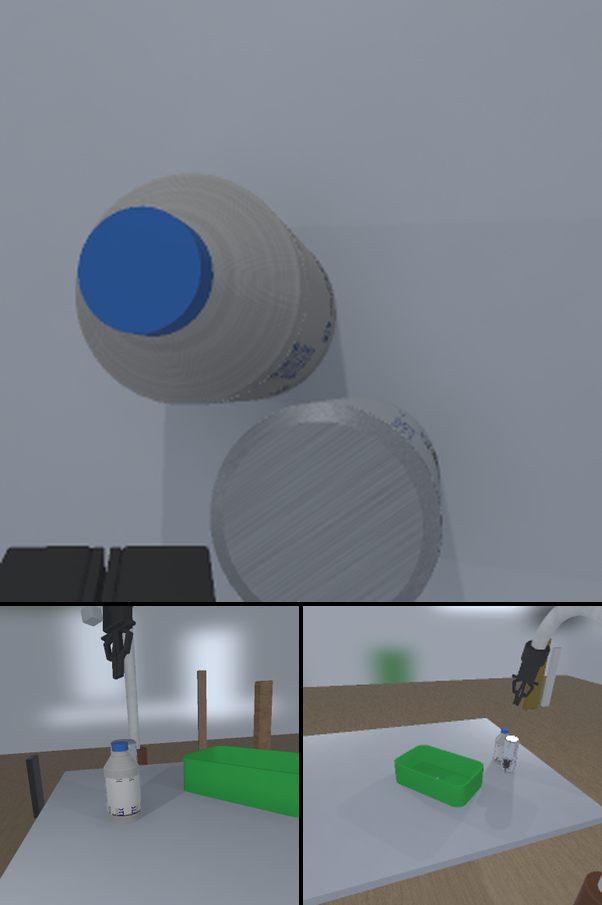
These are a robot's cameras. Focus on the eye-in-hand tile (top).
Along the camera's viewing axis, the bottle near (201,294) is 227 millimeters out.
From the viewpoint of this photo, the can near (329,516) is 221 millimeters away.
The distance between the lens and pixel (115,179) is 375 millimeters.
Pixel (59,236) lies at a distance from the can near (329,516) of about 200 millimeters.
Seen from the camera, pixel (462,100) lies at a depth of 360 millimeters.
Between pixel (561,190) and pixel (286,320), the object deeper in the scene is pixel (561,190).
